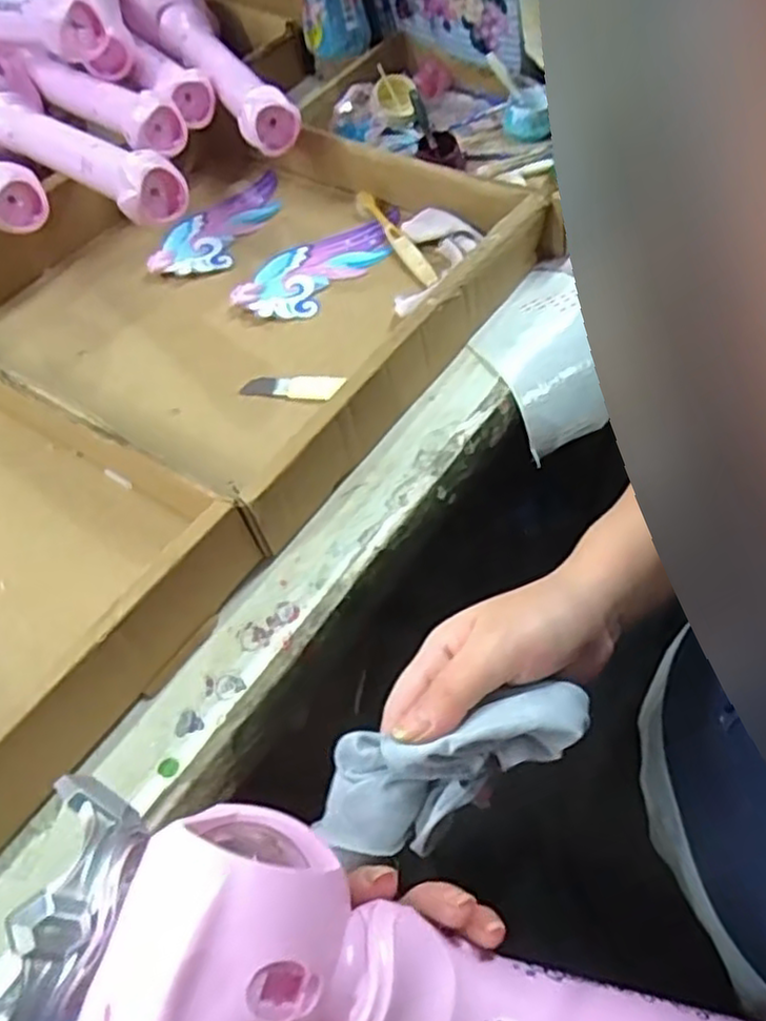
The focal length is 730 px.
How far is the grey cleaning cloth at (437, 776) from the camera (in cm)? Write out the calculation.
Endpoints: (326, 799), (589, 727)
Actual size ~ 11.7 cm
Apparent size = sqrt((589 - 326)**2 + (799 - 727)**2) = 273 px
Depth = focal length * actual size / apparent size = 730 * 11.7 / 273 = 31.3 cm
